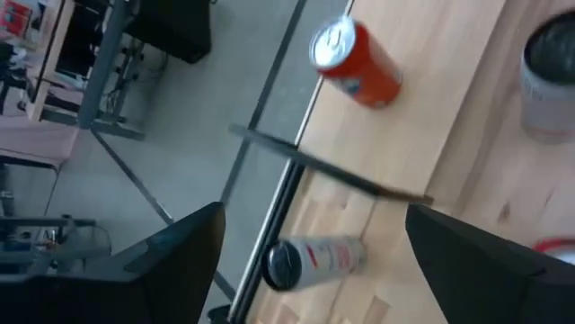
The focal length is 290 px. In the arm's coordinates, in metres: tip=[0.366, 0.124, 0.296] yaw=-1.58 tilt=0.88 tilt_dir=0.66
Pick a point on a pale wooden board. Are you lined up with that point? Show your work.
Pale wooden board: pixel (384, 143)
Going straight down, the gripper lands at: (455, 240)
Gap right in the picture ≈ -0.055 m
Gap up in the picture ≈ 0.119 m
Picture right, in the arm's axes = (cos(yaw), sin(yaw)) = (cos(-1.58), sin(-1.58)) = (-0.009, -1.000)
Picture up, in the arm's axes = (-sin(yaw), cos(yaw)) = (1.000, -0.009)
Move = gap right × picture right + gap up × picture up = -0.055 × (-0.009, -1.000) + 0.119 × (1.000, -0.009) = (0.119, 0.054) m
Goal = tip + move = (0.366, 0.124) + (0.119, 0.054) = (0.485, 0.178) m
Distance to move = √(0.119² + 0.054²) = 0.131 m
Lined up (within 0.02 m)? 0.131 ≥ 0.02, so no
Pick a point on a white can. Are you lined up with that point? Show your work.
White can: pixel (548, 94)
Going straight down, the gripper lands at: (455, 240)
Gap right in the picture ≈ 0.095 m
Gap up in the picture ≈ 0.093 m
Picture right, in the arm's axes = (cos(yaw), sin(yaw)) = (cos(-1.58), sin(-1.58)) = (-0.009, -1.000)
Picture up, in the arm's axes = (-sin(yaw), cos(yaw)) = (1.000, -0.009)
Move = gap right × picture right + gap up × picture up = 0.095 × (-0.009, -1.000) + 0.093 × (1.000, -0.009) = (0.092, -0.096) m
Goal = tip + move = (0.366, 0.124) + (0.092, -0.096) = (0.458, 0.028) m
Distance to move = √(0.092² + (-0.096)²) = 0.133 m
Lined up (within 0.02 m)? 0.133 ≥ 0.02, so no
